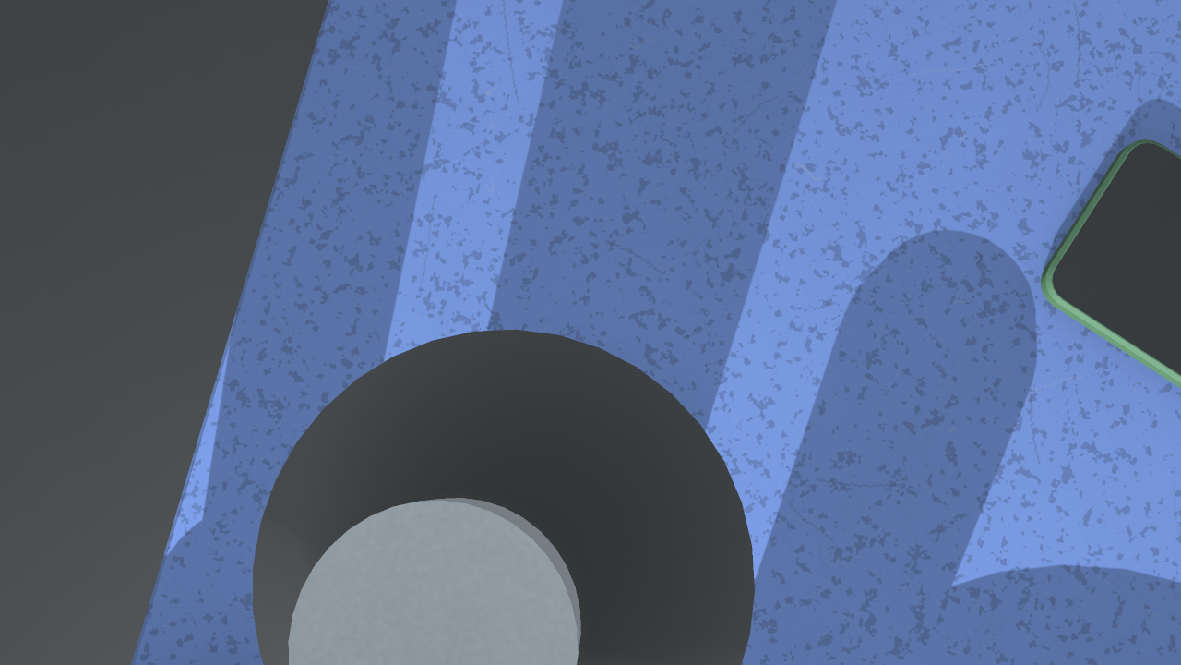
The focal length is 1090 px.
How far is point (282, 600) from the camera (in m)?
0.168
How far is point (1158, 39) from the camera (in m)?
0.444
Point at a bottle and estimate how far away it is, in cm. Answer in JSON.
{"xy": [540, 530], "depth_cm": 12.9}
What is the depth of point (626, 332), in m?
0.430
